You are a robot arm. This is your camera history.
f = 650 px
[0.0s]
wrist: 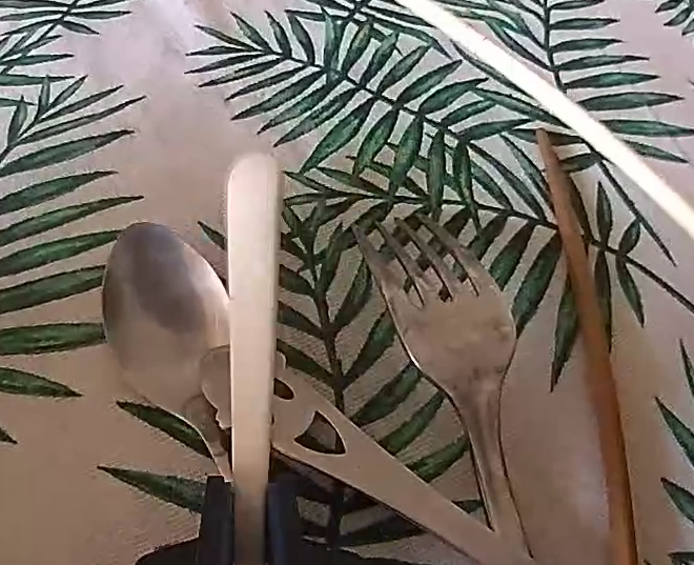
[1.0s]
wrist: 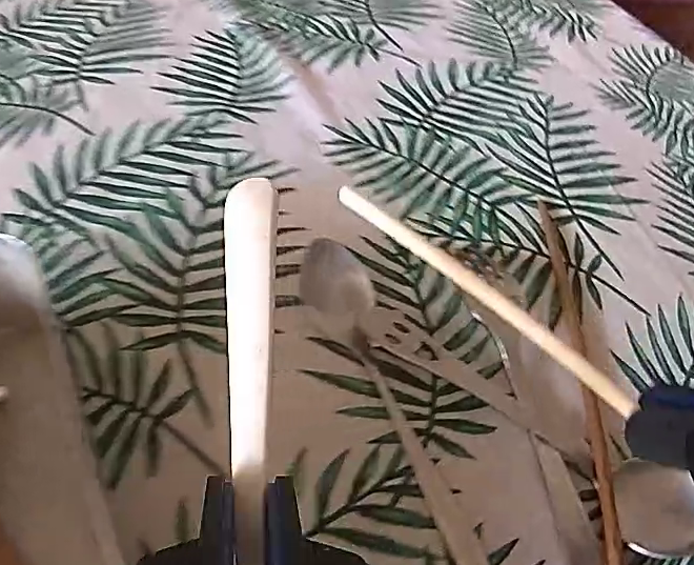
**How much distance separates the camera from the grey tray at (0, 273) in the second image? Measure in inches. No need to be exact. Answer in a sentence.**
The camera is separated from the grey tray at (0, 273) in the second image by 8 inches.

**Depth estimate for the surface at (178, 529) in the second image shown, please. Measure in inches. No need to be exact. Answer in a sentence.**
The z-distance from the camera to the surface at (178, 529) in the second image shown is 8 inches.

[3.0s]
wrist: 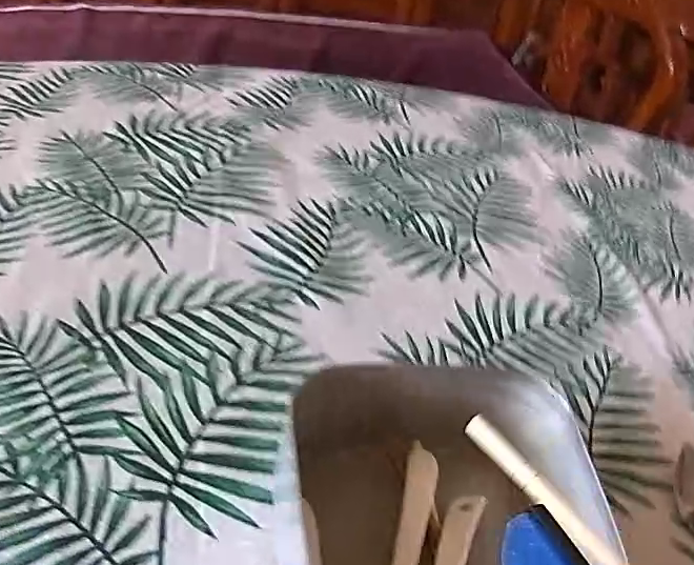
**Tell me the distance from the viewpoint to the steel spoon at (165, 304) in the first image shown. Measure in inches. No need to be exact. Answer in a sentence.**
Relative to the camera, the steel spoon at (165, 304) in the first image shown sits at a depth of 5 inches.

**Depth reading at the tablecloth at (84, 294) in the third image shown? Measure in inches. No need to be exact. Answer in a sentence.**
From where the picture was taken, the tablecloth at (84, 294) in the third image shown is about 13 inches away.

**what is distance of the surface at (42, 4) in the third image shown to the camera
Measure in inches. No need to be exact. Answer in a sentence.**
The distance from the camera to the surface at (42, 4) in the third image shown comes out to 40 inches.

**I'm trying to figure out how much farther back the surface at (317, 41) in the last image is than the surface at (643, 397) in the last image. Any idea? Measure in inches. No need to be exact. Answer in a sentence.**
Behind the surface at (643, 397) in the last image, at a greater camera distance, sits the surface at (317, 41) in the last image, by 26 inches.

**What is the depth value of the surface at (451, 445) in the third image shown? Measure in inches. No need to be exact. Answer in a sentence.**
The surface at (451, 445) in the third image shown appears at a camera distance of 11 inches.

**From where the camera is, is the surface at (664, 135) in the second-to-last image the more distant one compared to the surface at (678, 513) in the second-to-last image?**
Yes

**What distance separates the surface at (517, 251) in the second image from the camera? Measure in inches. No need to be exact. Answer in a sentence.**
The surface at (517, 251) in the second image is at a depth of 12 inches.

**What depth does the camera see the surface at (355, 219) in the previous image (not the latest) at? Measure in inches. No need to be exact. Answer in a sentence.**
Along the camera's viewing axis, the surface at (355, 219) in the previous image (not the latest) is 12 inches out.

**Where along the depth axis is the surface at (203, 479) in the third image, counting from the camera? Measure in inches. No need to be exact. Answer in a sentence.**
The range from the camera to the surface at (203, 479) in the third image is 10 inches.

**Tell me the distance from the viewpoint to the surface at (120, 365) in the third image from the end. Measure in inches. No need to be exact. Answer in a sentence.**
The surface at (120, 365) in the third image from the end lies at roughly 6 inches from the camera.

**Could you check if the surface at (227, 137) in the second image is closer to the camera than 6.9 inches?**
No

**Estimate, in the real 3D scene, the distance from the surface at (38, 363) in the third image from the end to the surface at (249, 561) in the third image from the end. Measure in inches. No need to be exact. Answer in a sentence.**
The estimated distance from the surface at (249, 561) in the third image from the end to the surface at (38, 363) in the third image from the end is 3 inches.

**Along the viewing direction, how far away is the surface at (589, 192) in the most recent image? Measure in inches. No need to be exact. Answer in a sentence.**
From the look of it, the surface at (589, 192) in the most recent image is 22 inches from the camera.

